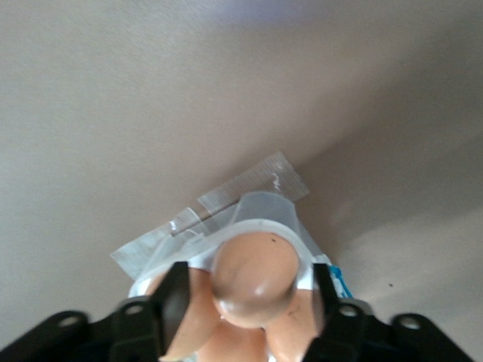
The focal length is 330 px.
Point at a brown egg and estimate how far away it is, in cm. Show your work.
Position in the image: (256, 264)
Opposite edges: (255, 233), (255, 327)
Apparent span = 327 - 233 = 94 px
Actual span: about 4.2 cm
Distance from the camera = focal length * actual span / apparent span = 330 * 4.2 / 94 = 14.7 cm
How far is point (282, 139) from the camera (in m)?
0.175
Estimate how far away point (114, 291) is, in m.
0.224
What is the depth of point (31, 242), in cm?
20.9
